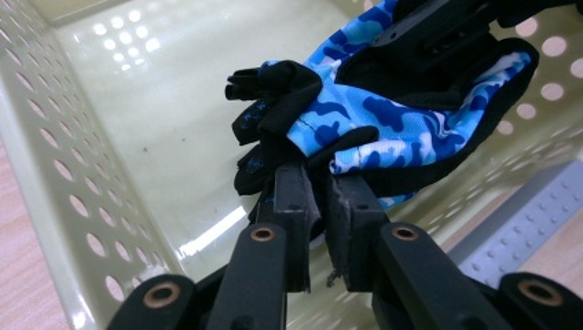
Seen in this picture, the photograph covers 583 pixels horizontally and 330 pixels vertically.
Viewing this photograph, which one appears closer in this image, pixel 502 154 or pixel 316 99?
pixel 316 99

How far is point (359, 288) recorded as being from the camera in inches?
2.86

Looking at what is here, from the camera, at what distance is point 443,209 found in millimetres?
169

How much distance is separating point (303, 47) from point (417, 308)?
0.647 ft

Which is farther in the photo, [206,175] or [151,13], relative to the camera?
[151,13]

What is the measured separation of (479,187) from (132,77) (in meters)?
0.230

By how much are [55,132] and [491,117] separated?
15.5 centimetres

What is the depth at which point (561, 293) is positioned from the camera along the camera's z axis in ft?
0.169

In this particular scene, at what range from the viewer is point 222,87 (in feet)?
0.656

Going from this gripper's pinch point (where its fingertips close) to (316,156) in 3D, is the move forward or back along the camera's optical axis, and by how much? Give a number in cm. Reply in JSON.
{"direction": "back", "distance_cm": 2.3}

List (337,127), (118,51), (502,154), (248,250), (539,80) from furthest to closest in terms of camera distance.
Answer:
(118,51), (502,154), (539,80), (337,127), (248,250)

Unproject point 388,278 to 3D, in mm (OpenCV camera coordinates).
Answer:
(20, 24, 63)

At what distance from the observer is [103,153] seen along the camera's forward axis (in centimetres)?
16.0

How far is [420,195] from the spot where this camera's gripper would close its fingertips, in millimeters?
92

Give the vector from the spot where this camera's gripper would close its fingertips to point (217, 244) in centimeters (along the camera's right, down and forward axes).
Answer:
(-4.9, 3.5, 4.6)

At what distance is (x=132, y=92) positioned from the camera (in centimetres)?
19.7

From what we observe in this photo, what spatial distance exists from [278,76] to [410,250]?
0.058 metres

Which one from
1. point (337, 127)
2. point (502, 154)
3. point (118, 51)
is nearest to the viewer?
point (337, 127)

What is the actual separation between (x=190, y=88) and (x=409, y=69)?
141mm

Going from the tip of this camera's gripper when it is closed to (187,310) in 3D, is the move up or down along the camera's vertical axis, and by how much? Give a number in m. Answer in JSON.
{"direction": "down", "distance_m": 0.018}

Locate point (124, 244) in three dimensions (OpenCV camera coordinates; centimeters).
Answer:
(-5.6, 2.6, 10.0)

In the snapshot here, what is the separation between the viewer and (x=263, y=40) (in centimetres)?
21.6

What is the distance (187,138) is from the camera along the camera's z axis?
0.184 meters

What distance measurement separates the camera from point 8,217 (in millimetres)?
163

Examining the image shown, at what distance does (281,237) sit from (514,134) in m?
0.179

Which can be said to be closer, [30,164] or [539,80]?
[30,164]

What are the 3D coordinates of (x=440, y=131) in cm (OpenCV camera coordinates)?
(5.4, -1.2, 10.7)
